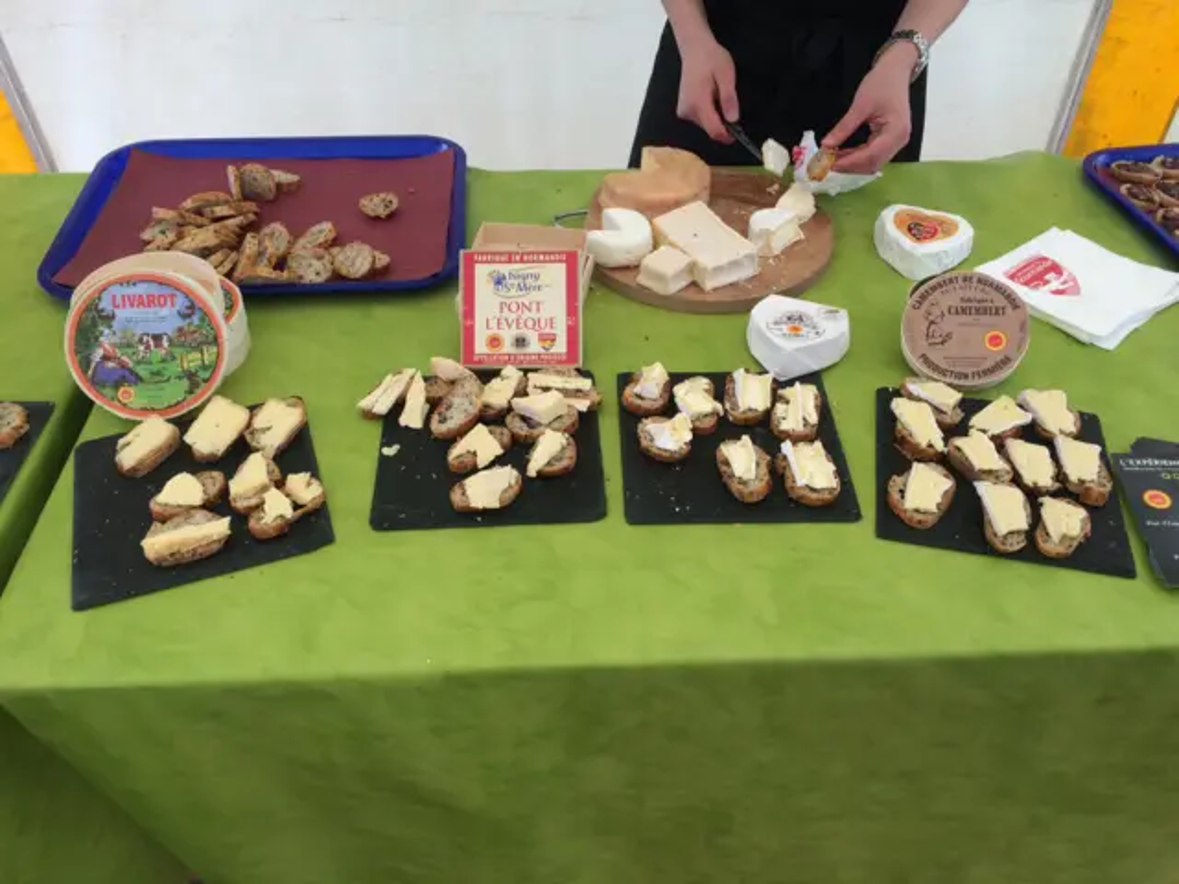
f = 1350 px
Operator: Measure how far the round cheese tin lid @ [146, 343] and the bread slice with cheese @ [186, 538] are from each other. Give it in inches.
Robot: 7.9 in.
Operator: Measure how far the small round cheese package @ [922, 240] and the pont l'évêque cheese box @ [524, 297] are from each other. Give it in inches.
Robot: 15.9 in.
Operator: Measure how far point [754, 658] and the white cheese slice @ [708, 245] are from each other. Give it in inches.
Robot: 17.5 in.
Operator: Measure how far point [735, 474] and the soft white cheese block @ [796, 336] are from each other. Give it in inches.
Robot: 6.6 in.
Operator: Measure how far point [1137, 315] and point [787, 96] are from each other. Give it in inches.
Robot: 18.1 in.
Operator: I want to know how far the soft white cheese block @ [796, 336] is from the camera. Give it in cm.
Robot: 119.7 cm.
